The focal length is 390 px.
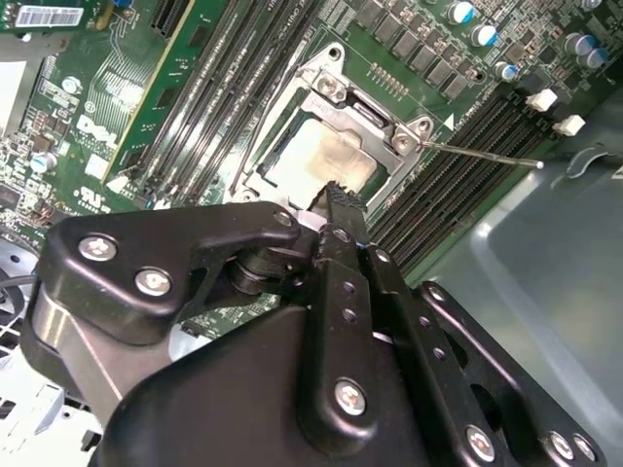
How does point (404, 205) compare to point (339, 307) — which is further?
point (404, 205)

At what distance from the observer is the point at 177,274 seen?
74mm

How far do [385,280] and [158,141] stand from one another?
137mm

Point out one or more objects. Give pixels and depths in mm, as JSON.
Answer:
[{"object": "thin lever", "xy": [483, 155], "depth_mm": 194}]

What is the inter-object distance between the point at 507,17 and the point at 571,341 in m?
0.138

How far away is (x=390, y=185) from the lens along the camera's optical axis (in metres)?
0.204

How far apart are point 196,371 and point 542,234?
0.178 m

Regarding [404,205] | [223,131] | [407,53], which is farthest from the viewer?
[404,205]

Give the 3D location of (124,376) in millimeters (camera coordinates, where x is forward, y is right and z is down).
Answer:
(62, -30, 23)

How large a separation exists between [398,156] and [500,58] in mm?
63

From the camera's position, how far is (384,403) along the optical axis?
0.240 feet

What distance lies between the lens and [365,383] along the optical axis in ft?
0.219

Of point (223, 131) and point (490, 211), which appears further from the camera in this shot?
point (490, 211)

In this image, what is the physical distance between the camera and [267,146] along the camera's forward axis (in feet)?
0.631

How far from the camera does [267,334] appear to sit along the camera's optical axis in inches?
2.97

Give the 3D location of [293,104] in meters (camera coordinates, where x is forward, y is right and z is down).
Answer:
(0.184, -0.008, -0.061)

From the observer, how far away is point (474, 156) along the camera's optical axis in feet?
0.645

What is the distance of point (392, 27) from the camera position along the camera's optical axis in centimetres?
16.4
